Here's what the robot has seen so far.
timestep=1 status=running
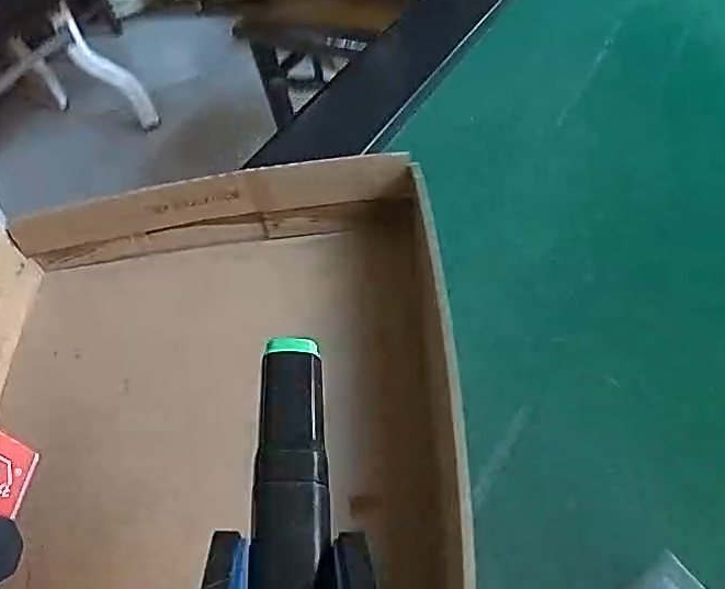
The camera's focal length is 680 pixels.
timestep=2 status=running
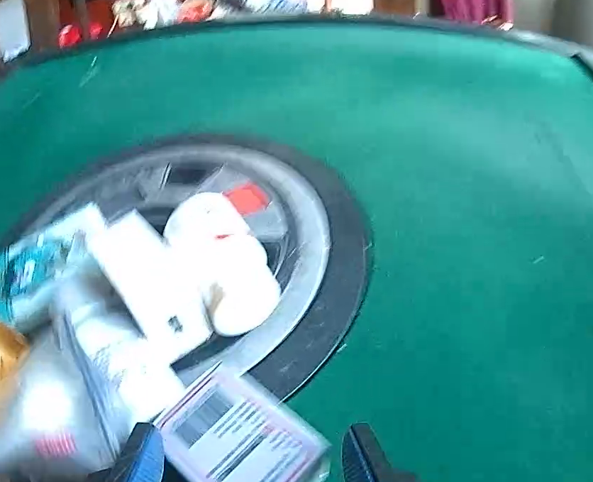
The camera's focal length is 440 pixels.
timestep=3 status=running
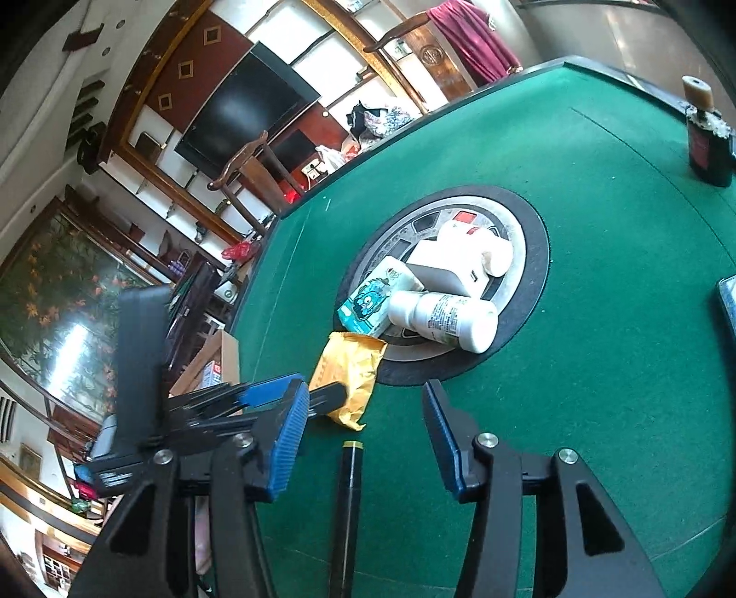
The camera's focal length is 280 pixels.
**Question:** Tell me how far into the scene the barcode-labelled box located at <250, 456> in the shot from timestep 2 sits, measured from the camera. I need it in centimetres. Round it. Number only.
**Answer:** 11

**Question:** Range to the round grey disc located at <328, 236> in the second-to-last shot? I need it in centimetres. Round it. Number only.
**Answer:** 23

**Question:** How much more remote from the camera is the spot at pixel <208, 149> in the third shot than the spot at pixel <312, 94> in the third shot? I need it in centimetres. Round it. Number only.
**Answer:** 30

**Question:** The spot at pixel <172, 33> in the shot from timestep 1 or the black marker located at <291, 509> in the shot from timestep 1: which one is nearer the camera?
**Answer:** black marker located at <291, 509> in the shot from timestep 1

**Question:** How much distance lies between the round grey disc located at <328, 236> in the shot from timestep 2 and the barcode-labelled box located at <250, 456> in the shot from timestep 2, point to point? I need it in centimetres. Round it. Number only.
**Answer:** 14

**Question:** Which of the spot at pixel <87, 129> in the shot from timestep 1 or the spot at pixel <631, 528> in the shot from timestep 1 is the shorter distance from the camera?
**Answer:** spot at pixel <631, 528> in the shot from timestep 1

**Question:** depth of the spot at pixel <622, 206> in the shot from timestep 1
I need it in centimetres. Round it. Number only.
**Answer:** 31

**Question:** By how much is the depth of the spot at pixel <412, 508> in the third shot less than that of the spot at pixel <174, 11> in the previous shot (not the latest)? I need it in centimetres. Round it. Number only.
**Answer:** 152

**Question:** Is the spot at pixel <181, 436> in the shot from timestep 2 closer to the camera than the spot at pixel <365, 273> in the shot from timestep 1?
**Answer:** Yes

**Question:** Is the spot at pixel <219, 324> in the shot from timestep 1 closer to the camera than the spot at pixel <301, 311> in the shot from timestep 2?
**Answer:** No

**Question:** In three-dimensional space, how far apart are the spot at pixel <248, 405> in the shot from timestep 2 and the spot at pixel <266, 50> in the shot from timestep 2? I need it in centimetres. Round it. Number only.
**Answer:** 41

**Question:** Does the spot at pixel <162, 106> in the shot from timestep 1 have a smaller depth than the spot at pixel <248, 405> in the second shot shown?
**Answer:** No

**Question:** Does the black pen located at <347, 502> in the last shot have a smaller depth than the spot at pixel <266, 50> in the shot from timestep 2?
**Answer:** Yes

